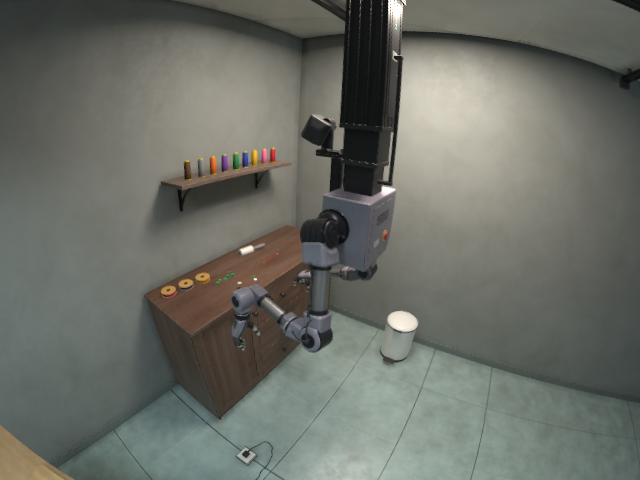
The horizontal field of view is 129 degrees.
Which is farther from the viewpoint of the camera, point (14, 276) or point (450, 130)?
point (450, 130)

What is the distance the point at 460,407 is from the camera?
167.4 centimetres

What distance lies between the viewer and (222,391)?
4.934ft

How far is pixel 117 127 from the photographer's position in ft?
3.47

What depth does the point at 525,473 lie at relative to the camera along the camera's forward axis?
105.4cm

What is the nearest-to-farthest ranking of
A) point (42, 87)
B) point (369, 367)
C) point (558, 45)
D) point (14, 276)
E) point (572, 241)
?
point (42, 87), point (14, 276), point (558, 45), point (572, 241), point (369, 367)

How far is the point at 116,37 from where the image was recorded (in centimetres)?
85.6

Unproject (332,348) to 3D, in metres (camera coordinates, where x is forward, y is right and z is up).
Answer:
(2.287, 0.106, -0.919)

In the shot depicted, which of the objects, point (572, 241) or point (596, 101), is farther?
point (572, 241)

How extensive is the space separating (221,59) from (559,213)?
2.40 m

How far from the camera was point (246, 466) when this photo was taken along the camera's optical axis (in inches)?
50.04

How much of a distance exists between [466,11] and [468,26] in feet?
0.79

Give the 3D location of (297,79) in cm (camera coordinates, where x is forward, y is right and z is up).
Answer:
(209.1, -18.6, 132.9)

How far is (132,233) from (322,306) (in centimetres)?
112.0

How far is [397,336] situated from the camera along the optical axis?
2035 millimetres

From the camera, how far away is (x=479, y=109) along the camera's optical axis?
4.986ft

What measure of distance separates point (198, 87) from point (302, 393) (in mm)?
2125

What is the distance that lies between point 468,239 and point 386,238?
112.3 centimetres

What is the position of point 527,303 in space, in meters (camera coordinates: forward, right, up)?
(1.716, 1.573, -0.481)

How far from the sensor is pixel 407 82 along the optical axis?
1.71 meters

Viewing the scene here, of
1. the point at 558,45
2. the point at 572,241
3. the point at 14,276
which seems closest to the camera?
the point at 14,276

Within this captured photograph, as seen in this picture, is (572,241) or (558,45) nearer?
(558,45)

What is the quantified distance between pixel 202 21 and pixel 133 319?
1.80 m
